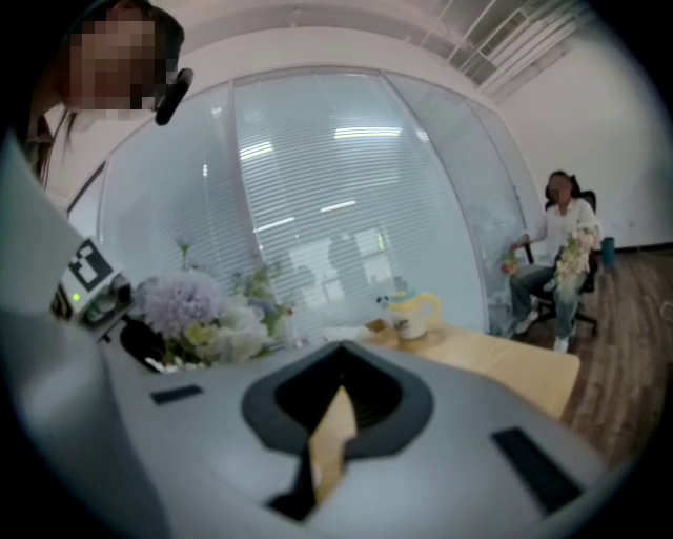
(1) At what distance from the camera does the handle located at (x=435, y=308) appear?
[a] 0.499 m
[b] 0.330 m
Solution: a
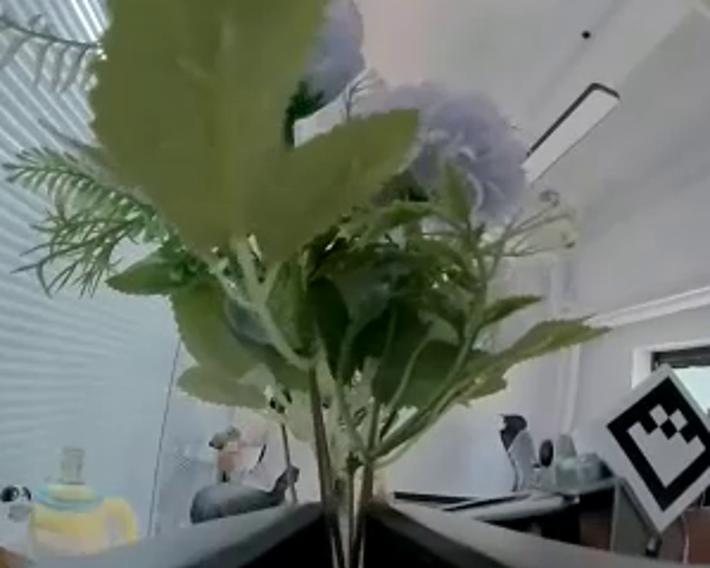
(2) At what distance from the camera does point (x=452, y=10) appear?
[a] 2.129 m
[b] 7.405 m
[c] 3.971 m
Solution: a
